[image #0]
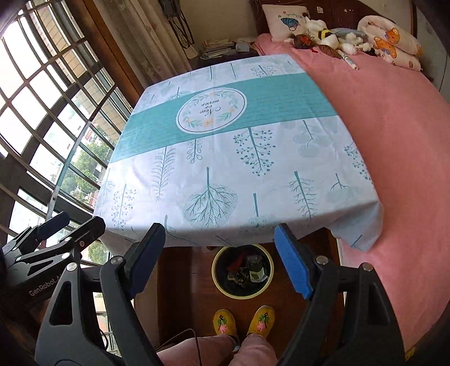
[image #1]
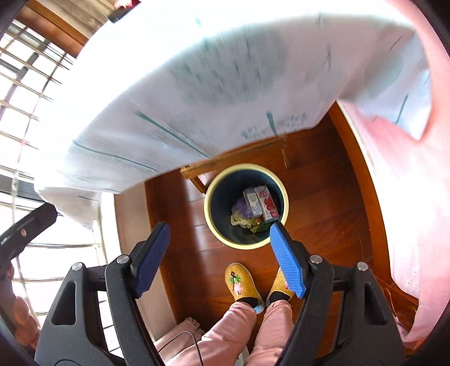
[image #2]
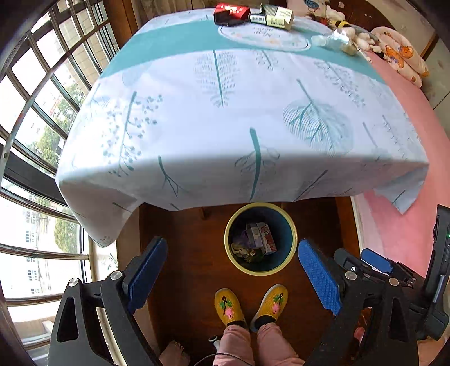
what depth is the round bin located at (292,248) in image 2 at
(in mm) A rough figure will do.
523 mm.
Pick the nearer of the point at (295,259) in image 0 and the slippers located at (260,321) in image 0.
The point at (295,259) in image 0.
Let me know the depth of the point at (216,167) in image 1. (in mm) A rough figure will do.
625 mm.
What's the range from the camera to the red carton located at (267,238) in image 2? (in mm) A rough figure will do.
662 mm.
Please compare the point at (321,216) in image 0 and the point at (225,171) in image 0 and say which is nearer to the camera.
The point at (321,216) in image 0.
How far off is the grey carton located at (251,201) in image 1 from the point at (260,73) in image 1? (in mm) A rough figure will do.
523 mm.
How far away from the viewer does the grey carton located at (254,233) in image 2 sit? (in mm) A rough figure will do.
674 mm.
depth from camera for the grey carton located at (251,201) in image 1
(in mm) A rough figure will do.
600 mm.
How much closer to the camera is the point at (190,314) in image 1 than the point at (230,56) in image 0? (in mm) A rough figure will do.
419 mm.
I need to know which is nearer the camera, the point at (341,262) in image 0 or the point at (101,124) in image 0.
The point at (341,262) in image 0.
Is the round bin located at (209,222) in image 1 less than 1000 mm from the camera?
Yes.
